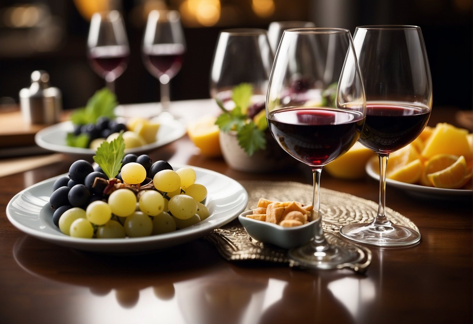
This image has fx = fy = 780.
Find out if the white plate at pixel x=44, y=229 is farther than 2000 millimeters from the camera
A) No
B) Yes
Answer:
A
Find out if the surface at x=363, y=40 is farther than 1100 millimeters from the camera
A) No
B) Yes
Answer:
A
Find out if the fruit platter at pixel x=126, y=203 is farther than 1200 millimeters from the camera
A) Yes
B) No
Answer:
B
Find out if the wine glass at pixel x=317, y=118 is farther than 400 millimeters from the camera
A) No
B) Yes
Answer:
B
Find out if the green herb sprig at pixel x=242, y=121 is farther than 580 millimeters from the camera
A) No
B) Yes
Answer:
B
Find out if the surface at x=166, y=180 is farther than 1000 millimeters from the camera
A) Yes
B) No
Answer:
B
